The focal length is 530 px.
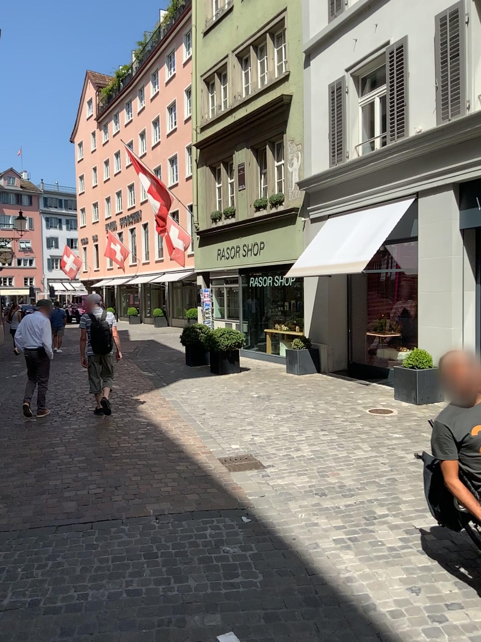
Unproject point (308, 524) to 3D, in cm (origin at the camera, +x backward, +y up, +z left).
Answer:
(-381, -146, -47)

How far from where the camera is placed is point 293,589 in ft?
9.75

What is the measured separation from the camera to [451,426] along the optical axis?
3104 mm

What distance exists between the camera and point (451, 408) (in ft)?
10.4

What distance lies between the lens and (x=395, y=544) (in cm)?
349

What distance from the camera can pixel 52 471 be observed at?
16.0ft

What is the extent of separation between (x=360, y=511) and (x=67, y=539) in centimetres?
210

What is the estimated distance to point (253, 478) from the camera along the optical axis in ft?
15.4

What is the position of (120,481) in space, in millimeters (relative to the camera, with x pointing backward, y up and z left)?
(-4648, -1411, 1055)

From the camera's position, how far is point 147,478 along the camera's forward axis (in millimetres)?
4715

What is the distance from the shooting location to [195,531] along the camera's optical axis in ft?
12.1

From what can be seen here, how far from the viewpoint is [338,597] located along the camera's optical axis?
2.90 meters

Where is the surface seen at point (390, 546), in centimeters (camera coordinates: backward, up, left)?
(-345, -147, -97)

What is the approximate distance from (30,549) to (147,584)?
95cm
